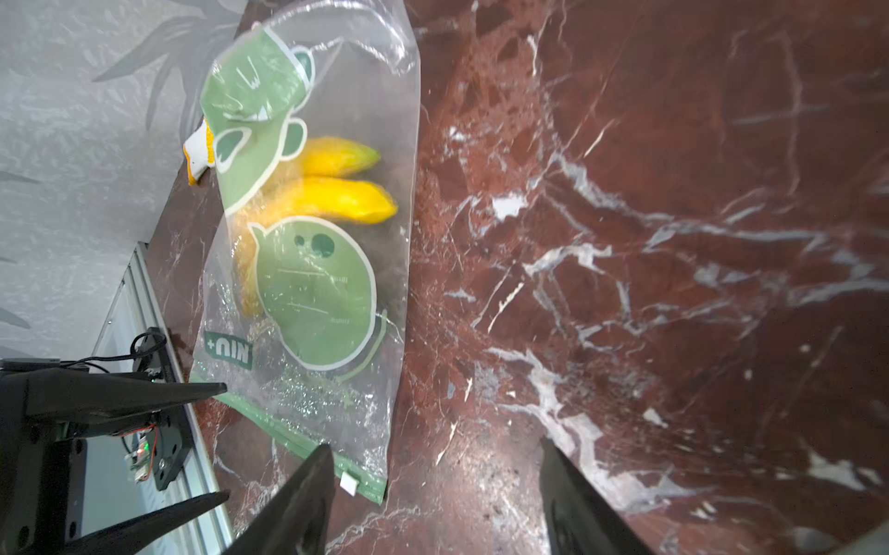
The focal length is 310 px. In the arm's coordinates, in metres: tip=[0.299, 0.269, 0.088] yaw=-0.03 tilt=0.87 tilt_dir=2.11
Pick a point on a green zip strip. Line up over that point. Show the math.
Green zip strip: at (297, 442)
Where the gripper would land: (520, 419)
Gap right in the image ≈ -0.177 m
Gap up in the image ≈ -0.032 m
Image right, in the arm's axes = (cos(yaw), sin(yaw)) = (cos(-0.03), sin(-0.03)) = (1.000, -0.030)
Image up, in the arm's axes = (-sin(yaw), cos(yaw)) = (0.030, 1.000)
Move = gap right * image right + gap up * image up = -0.177 * (1.000, -0.030) + (-0.032) * (0.030, 1.000) = (-0.178, -0.027) m
New position = tip + move = (0.299, 0.269) + (-0.178, -0.027) = (0.121, 0.242) m
Distance to move = sqrt((-0.178)^2 + (-0.027)^2) = 0.180 m
Lined up before the move (within 0.02 m)? 0.180 >= 0.02, so no
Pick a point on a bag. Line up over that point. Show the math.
Bag: at (310, 99)
Where the gripper would land: (520, 419)
Gap right in the image ≈ -0.117 m
Gap up in the image ≈ 0.190 m
Image right, in the arm's axes = (cos(yaw), sin(yaw)) = (cos(-0.03), sin(-0.03)) = (1.000, -0.030)
Image up, in the arm's axes = (-sin(yaw), cos(yaw)) = (0.030, 1.000)
Move = gap right * image right + gap up * image up = -0.117 * (1.000, -0.030) + 0.190 * (0.030, 1.000) = (-0.111, 0.194) m
New position = tip + move = (0.299, 0.269) + (-0.111, 0.194) = (0.188, 0.463) m
Distance to move = sqrt((-0.111)^2 + 0.194^2) = 0.224 m
Lined up before the move (within 0.02 m)? 0.224 >= 0.02, so no
